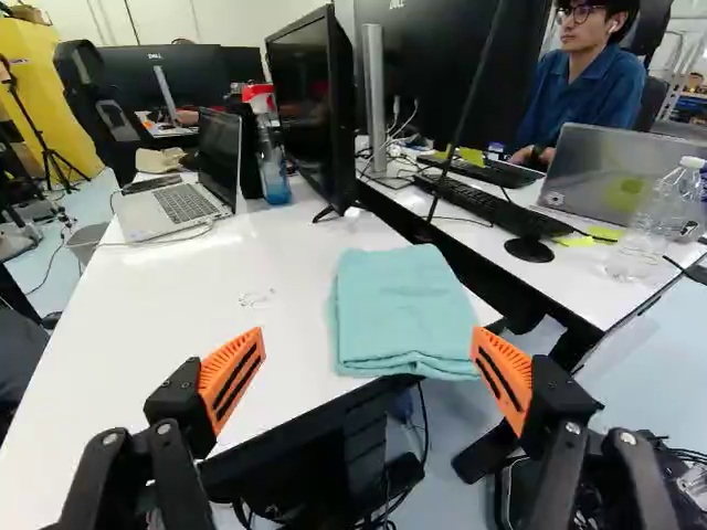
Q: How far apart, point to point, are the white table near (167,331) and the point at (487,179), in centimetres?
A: About 91.5cm
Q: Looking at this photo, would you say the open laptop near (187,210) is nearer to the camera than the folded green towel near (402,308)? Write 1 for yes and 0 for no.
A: 0
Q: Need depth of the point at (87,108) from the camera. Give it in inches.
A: About 45.8in
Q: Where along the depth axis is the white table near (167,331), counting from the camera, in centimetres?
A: About 36.5cm
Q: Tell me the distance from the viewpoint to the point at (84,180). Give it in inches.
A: About 130.0in
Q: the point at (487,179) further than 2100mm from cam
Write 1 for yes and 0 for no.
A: 0
